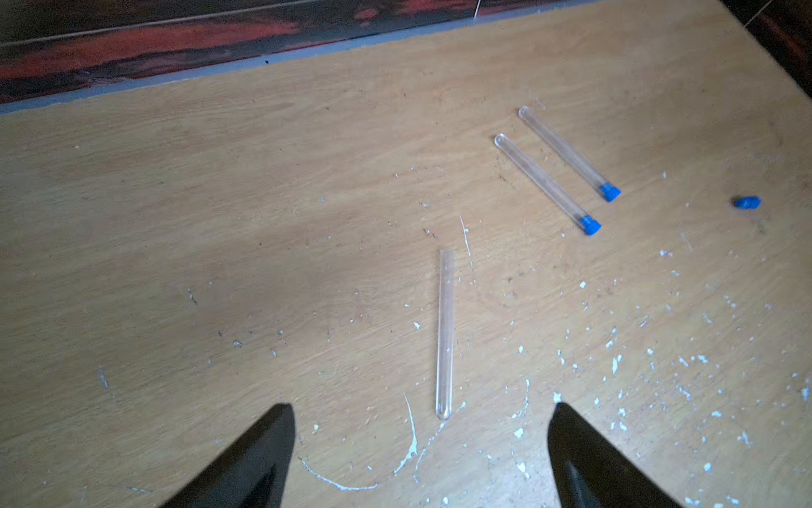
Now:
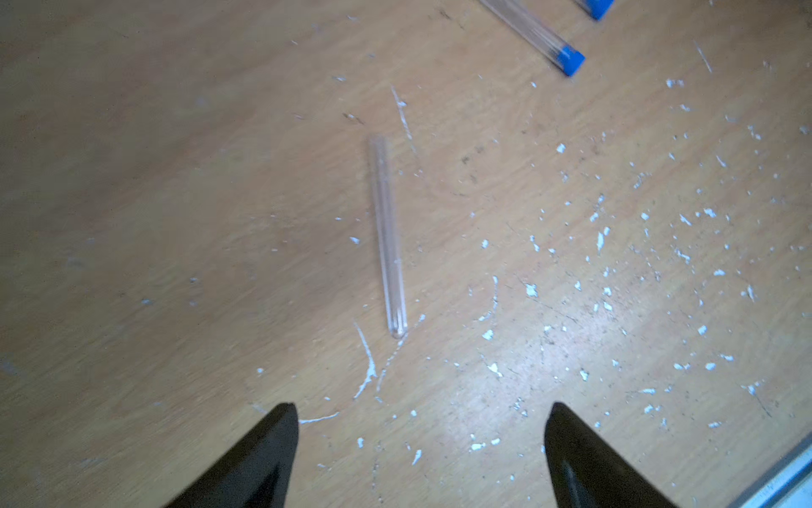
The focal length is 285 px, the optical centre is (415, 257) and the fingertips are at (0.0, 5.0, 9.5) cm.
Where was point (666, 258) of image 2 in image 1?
[670, 391]
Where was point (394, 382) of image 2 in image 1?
[432, 464]
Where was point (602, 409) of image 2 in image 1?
out of view
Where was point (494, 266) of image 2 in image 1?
[527, 370]
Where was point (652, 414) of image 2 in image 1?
out of view
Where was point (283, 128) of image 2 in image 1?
[377, 230]
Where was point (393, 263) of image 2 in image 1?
[445, 351]
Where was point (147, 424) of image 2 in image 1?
[202, 461]
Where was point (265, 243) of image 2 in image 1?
[346, 314]
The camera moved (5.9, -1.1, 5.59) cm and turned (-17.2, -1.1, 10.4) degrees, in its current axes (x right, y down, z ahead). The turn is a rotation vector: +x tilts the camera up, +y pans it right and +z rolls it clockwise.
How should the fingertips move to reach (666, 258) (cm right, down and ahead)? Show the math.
In image 1: (670, 391)
Lens distortion: small
Without the rotation = (670, 391) rotated by (17.2, 1.1, -10.4) degrees = (674, 254)
Shift in x = 674 - 666 = 8 px, too small to triangulate
Depth: about 24.6 cm
Right of the camera = (x - centre x) * depth / focal length = (666 - 415) * 24.6 / 285 = 21.7 cm
Down from the camera = (y - centre y) * depth / focal length = (258 - 257) * 24.6 / 285 = 0.1 cm
From the fingertips = (right, down, depth) - fingertips = (21.7, 0.1, 24.6) - (0.0, 5.0, 9.5) = (21.7, -4.9, 15.1) cm
Would the fingertips close on that exact spot? no
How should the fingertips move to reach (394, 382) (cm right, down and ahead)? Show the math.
In image 1: (432, 464)
Lens distortion: small
Without the rotation = (432, 464) rotated by (17.2, 1.1, -10.4) degrees = (459, 349)
Shift in x = 459 - 394 = 65 px
Pixels from centre = 459 - 415 = 44 px
Depth = (focal length * move right - pixels from centre * move ahead) / shift = (285 * 5.9 - 44 * 5.59) / 65 = (1681.5 - 245.96) / 65 = 1435.54 / 65 = 22.1 cm
Right of the camera: about -1.6 cm
Down from the camera: about 9.1 cm
From the fingertips = (right, down, depth) - fingertips = (-1.6, 9.1, 22.1) - (0.0, 5.0, 9.5) = (-1.6, 4.1, 12.6) cm
Would the fingertips close on that exact spot? no
